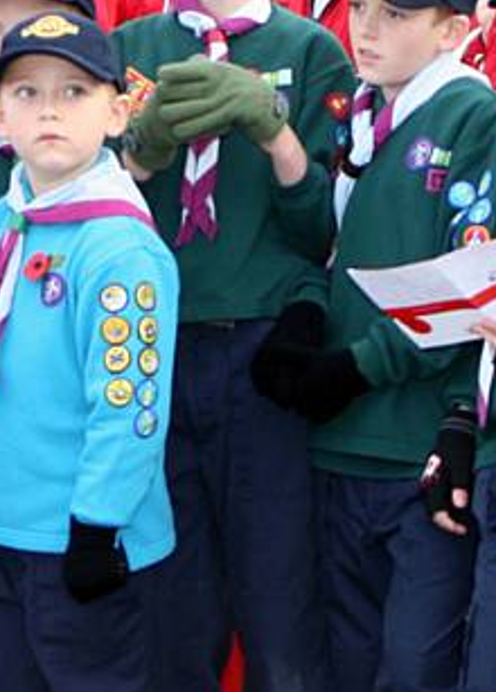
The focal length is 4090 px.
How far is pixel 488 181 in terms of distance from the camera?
7991mm

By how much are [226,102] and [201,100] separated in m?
0.05

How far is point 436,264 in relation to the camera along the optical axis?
7.25m

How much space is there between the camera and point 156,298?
25.7 feet

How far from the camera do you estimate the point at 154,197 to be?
8571 mm

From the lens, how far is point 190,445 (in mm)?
8467

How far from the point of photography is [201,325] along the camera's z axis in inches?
330

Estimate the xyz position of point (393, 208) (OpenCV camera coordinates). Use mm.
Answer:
(290, -275, 8167)

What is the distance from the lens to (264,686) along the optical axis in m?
8.51

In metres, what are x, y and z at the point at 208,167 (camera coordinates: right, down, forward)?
(-0.08, -0.36, 8.38)

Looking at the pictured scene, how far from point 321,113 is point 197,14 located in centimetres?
33

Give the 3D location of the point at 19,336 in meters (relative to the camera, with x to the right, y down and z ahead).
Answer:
(-0.45, -0.02, 8.03)

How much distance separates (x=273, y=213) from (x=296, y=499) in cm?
59

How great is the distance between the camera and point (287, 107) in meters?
8.36

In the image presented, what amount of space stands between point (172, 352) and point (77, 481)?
0.34 metres

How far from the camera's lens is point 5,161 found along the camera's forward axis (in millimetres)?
8821

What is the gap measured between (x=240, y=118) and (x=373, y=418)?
680mm

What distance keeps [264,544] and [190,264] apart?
1.95 ft
